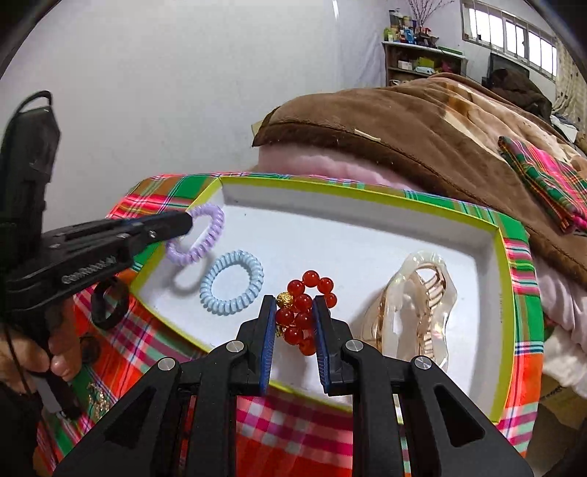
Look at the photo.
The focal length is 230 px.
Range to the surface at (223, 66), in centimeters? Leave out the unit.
69

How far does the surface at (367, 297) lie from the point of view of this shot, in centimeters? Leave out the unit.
15

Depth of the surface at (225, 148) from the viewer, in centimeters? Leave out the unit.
92

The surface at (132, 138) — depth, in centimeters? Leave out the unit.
60

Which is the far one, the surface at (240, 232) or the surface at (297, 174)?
surface at (297, 174)

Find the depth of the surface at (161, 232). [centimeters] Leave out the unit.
14

